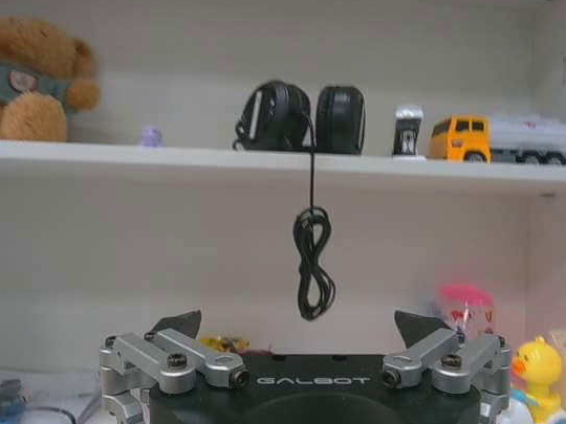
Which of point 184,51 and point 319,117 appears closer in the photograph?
point 319,117

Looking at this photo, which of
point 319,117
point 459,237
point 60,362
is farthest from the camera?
point 459,237

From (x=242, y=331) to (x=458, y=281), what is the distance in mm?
392

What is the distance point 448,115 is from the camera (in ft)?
2.42

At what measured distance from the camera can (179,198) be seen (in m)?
0.68

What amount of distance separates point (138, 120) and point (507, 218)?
66.7 cm

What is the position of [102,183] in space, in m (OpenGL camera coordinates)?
(-0.292, 0.046, -0.659)

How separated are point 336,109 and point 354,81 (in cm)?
25.9

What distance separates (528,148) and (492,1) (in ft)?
1.00

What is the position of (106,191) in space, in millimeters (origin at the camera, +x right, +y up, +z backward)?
(-286, 34, -661)

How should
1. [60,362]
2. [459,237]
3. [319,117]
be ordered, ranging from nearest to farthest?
[319,117]
[60,362]
[459,237]

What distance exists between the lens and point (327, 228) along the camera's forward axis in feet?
1.37

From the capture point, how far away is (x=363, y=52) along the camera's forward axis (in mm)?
721

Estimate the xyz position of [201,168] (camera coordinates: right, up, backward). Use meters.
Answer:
(-0.092, 0.050, -0.464)

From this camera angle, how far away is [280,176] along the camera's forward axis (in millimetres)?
536

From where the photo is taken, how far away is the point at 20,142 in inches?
16.58

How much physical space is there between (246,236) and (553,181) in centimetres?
44.1

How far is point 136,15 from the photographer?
67.4 cm

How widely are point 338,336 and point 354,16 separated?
1.822 ft

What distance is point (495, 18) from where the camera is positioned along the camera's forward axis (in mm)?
752

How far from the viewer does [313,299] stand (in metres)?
0.70

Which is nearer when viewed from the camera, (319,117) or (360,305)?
(319,117)
